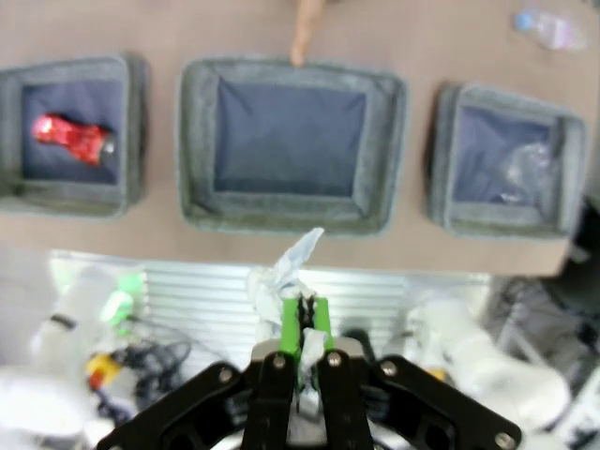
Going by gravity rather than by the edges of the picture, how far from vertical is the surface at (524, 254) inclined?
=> 90 deg
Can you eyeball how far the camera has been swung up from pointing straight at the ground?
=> 21 deg
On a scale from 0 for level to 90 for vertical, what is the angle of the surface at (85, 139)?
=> 16 deg
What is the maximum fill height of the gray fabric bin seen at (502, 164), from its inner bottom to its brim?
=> 0.074 m
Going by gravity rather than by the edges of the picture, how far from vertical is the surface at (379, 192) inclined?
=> 17 deg
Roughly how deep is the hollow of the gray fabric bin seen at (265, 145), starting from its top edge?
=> 0.070 m
